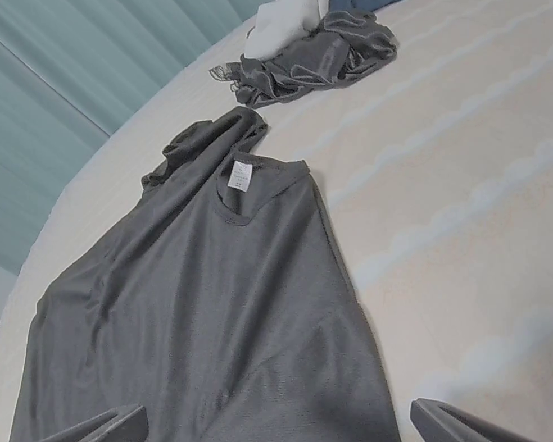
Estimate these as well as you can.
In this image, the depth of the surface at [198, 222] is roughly 29.0 cm.
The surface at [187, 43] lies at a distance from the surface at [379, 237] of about 163.7 cm.
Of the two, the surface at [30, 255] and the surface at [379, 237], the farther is the surface at [30, 255].
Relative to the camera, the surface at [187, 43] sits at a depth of 139.9 cm.
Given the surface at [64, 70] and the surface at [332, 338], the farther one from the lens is the surface at [64, 70].
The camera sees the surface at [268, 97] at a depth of 39.3 cm.
